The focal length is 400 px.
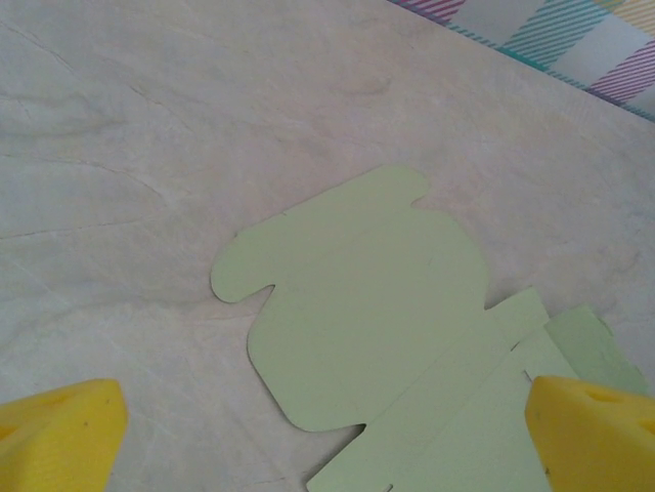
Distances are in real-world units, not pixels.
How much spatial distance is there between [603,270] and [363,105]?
0.302 metres

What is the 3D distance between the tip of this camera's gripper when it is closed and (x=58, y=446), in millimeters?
53

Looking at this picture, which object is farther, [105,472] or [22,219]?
[22,219]

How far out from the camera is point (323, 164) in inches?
12.13

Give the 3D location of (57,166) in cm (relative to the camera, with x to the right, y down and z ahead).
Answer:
(-15.0, -4.6, 22.6)

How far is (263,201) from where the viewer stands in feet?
0.899

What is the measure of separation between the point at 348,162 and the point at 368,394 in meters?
0.173

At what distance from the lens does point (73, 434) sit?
0.249 ft

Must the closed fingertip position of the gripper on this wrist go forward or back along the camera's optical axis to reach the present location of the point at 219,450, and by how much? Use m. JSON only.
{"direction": "forward", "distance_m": 0.115}

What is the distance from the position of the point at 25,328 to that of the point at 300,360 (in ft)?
0.470

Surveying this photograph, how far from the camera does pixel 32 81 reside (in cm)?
23.7

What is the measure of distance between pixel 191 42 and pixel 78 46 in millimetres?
77

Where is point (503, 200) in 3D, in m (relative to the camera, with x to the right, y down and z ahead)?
(0.175, -0.045, 0.386)

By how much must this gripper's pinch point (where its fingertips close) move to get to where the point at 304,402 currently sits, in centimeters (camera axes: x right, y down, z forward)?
(-1.1, 5.6, 14.3)

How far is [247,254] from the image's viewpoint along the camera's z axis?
25.5cm

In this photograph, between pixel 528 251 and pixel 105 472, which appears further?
pixel 528 251

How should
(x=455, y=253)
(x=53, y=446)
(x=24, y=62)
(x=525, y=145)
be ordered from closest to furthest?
(x=53, y=446)
(x=24, y=62)
(x=455, y=253)
(x=525, y=145)

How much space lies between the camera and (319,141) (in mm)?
315

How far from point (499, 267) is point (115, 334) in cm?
30.0

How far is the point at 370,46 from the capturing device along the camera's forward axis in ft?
1.273

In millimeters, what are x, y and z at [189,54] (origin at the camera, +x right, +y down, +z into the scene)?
(-97, -141, 293)

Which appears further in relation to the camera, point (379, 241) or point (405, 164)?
point (405, 164)

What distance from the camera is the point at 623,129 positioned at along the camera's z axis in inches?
22.19

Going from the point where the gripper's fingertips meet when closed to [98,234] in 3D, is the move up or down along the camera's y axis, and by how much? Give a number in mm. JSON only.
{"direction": "up", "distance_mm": 42}

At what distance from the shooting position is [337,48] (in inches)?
14.40

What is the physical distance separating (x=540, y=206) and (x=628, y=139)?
0.911ft

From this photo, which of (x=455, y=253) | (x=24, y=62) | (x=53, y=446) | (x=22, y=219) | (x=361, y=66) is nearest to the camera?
(x=53, y=446)
